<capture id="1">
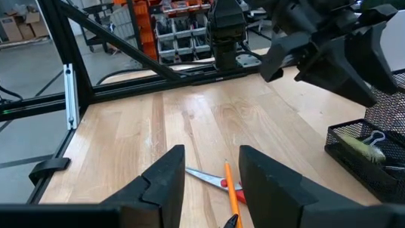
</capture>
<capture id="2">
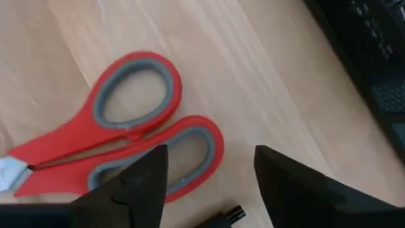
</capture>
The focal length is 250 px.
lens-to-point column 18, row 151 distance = 113 mm
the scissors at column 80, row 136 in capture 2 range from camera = 114 mm
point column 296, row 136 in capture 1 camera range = 385 mm
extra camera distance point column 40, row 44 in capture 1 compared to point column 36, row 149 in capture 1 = 3113 mm
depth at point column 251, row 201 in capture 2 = 130 mm
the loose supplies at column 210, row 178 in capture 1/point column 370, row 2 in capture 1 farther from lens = Point column 370, row 2 in capture 1
